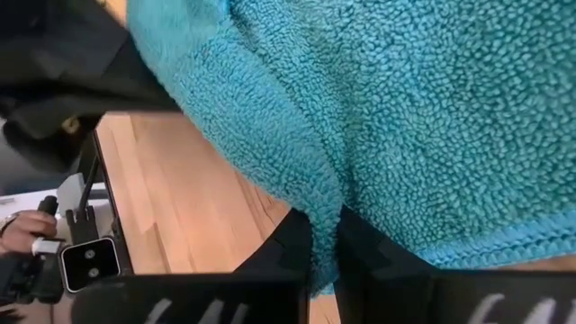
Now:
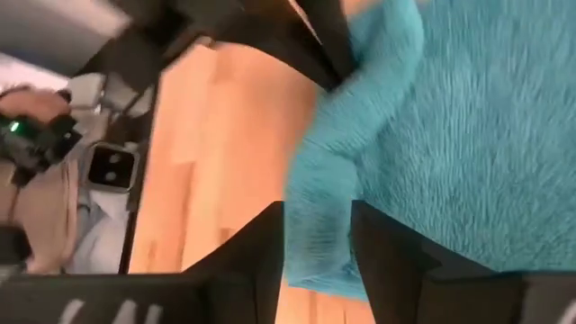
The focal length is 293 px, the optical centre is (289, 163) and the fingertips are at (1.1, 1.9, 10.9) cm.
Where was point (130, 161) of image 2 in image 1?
[110, 245]
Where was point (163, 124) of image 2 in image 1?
[120, 198]
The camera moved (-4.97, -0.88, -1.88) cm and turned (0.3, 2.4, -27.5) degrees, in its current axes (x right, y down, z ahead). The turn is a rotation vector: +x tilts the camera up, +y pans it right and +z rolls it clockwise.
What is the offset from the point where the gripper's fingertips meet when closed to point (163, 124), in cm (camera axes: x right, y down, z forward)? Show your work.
In image 1: (120, 198)
Lens distortion: small
Corrected for the turn = (120, 198) rotated by (-0.3, -2.4, 27.5) degrees = (106, 113)
Parallax in x = 106 - 163 = -57 px
Pixels from centre = 106 - 289 = -183 px
Depth = (focal length * move right - pixels from centre * move ahead) / parallax = (293 * (-4.97) - (-183) * (-1.88)) / (-57) = (-1456.21 - 344.04) / (-57) = -1800.25 / (-57) = 31.6 cm
Right of the camera = (x - centre x) * depth / focal length = (163 - 289) * 31.6 / 293 = -13.6 cm
Down from the camera = (y - centre y) * depth / focal length = (124 - 163) * 31.6 / 293 = -4.2 cm
Offset = (right, down, depth) - fingertips = (-13.6, -4.2, 31.6) - (1.1, 1.9, 10.9) = (-14.7, -6.1, 20.7) cm
Would closing now pinch that exact spot? no
